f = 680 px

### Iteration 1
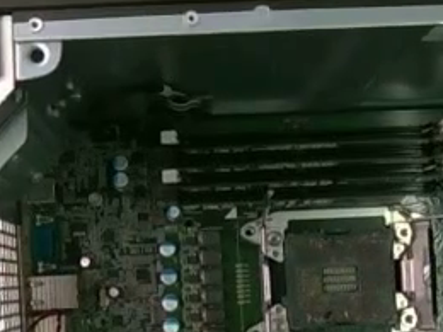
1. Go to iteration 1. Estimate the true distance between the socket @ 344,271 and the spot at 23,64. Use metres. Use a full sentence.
The real-world distance between the socket @ 344,271 and the spot at 23,64 is approximately 0.212 metres.

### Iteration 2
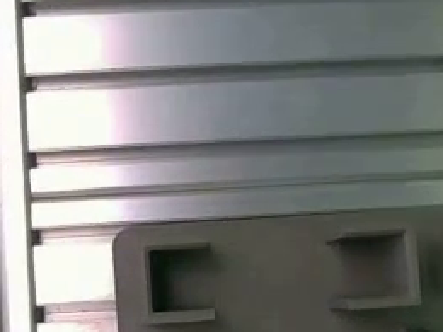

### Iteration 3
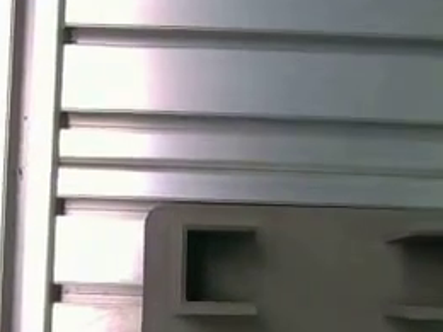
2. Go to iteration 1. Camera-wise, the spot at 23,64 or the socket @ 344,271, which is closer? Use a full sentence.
For the spot at 23,64 versus the socket @ 344,271, closer to the camera is the spot at 23,64.
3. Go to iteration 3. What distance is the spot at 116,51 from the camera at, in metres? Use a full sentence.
Along the camera's viewing axis, the spot at 116,51 is 0.321 metres out.
